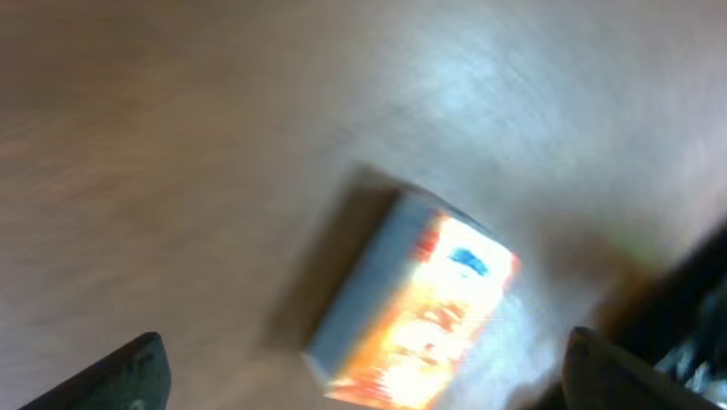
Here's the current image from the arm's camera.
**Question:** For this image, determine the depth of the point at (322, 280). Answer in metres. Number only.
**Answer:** 0.172

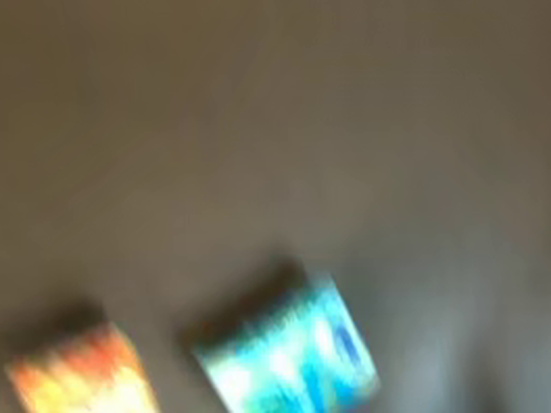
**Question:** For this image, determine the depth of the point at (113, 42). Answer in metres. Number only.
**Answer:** 0.310

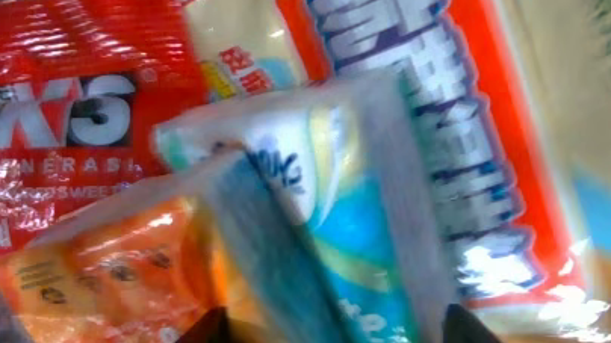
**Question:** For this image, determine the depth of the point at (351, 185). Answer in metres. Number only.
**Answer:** 0.088

